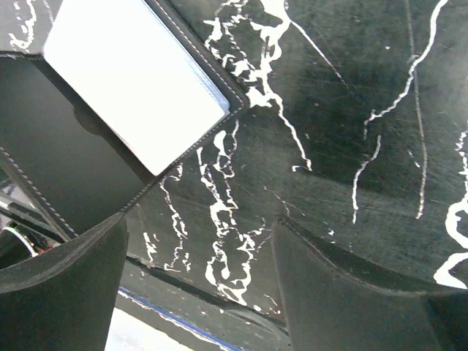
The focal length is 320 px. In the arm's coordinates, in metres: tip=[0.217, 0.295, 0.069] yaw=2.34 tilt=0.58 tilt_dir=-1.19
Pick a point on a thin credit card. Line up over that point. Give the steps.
Thin credit card: pixel (131, 71)
Where the gripper would land: (236, 158)
Gap right in the picture: about -0.057 m
Gap up in the picture: about 0.046 m
Picture right, in the arm's axes = (cos(yaw), sin(yaw)) = (cos(2.34), sin(2.34)) = (-0.696, 0.718)
Picture up, in the arm's axes = (-sin(yaw), cos(yaw)) = (-0.718, -0.696)
Move = gap right * picture right + gap up * picture up = -0.057 * (-0.696, 0.718) + 0.046 * (-0.718, -0.696) = (0.007, -0.073) m
New position = tip + move = (0.217, 0.295) + (0.007, -0.073) = (0.224, 0.222) m
Distance to move = sqrt(0.007^2 + (-0.073)^2) = 0.073 m
Lined up before the move (within 0.02 m)? 0.073 >= 0.02, so no
